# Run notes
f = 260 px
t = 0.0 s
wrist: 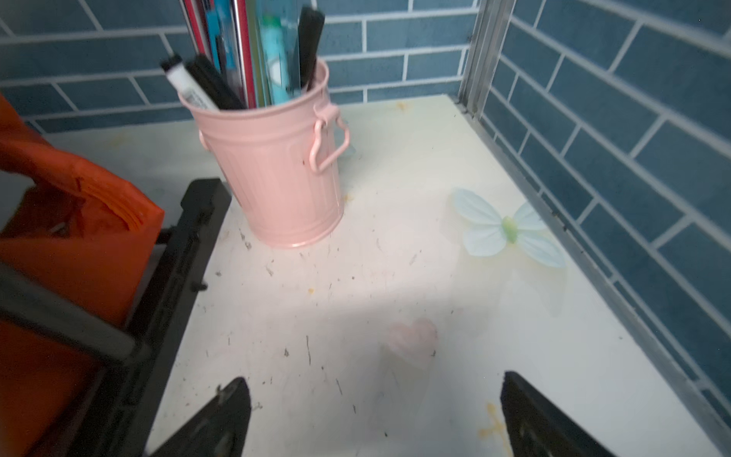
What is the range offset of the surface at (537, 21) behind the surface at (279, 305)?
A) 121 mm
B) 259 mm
A
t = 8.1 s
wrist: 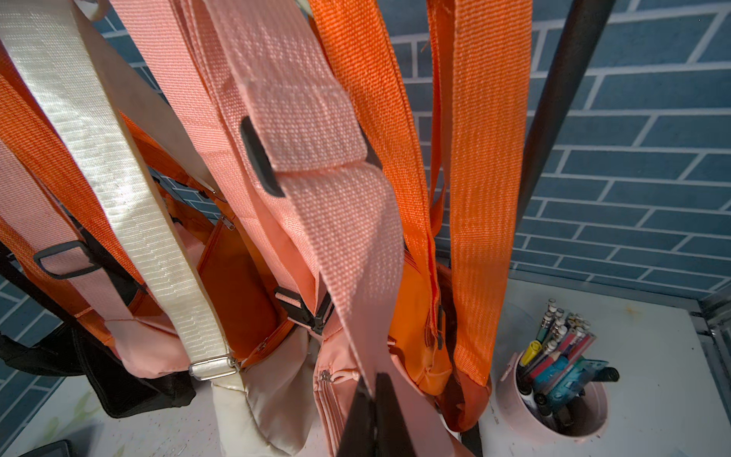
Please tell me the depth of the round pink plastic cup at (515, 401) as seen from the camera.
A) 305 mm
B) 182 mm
A
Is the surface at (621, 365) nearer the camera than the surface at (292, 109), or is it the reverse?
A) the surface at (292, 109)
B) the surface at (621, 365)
A
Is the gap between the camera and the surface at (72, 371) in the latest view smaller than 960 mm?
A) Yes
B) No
A
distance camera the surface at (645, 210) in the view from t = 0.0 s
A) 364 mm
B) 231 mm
B
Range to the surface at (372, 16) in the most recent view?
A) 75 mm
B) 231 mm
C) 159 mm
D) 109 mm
D
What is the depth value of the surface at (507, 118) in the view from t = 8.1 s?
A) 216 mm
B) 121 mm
B
